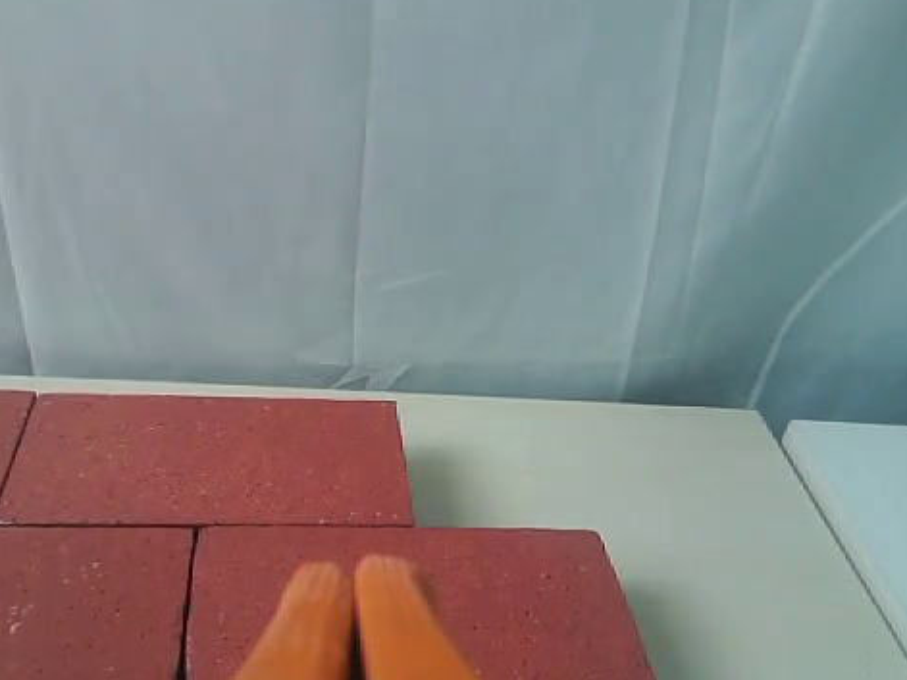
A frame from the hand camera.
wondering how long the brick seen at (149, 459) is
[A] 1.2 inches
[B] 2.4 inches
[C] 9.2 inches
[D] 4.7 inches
[C]
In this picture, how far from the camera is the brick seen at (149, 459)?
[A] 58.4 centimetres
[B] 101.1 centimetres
[A]
